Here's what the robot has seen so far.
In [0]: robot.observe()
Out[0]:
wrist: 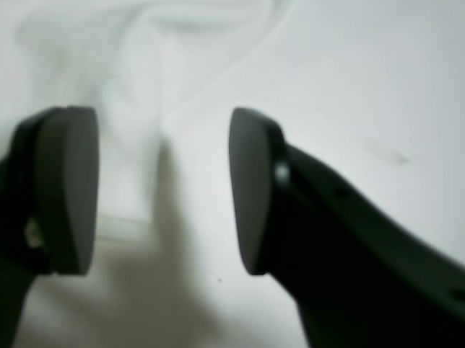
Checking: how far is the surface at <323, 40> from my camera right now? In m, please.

0.197 m

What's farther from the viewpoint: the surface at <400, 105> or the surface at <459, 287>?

the surface at <400, 105>

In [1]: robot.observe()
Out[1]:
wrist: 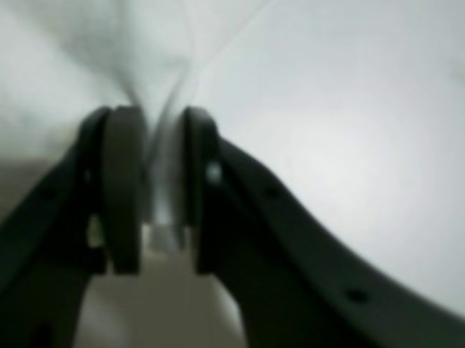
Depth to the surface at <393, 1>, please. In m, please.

0.175 m

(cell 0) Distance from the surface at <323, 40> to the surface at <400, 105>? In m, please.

0.047 m

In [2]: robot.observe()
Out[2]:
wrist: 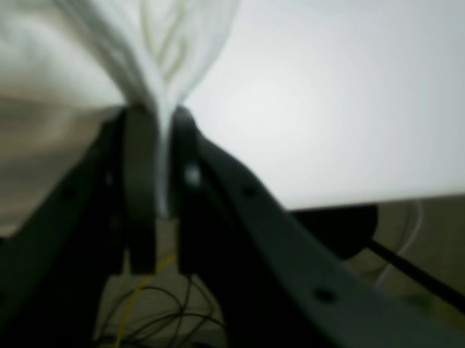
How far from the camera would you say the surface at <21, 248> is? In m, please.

0.063 m

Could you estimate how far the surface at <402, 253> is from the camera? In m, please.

1.003 m

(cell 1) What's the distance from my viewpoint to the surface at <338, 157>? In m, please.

0.171 m

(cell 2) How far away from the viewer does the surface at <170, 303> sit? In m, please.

0.916 m

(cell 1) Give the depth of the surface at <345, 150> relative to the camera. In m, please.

0.172 m

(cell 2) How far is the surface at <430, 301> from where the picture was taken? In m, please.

1.025 m

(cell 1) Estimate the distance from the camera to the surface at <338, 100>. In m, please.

0.171 m

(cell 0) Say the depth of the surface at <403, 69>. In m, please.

0.202 m

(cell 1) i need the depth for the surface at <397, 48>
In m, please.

0.175 m

